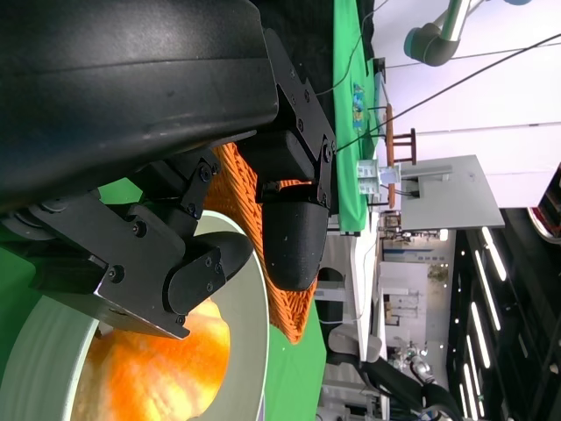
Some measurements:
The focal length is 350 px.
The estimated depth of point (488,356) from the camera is 532.3cm.
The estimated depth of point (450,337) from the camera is 567.0cm.
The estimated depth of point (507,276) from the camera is 531.1cm.
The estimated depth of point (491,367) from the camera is 529.4cm.
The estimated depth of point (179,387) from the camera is 16.6cm.
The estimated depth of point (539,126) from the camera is 165.3cm.
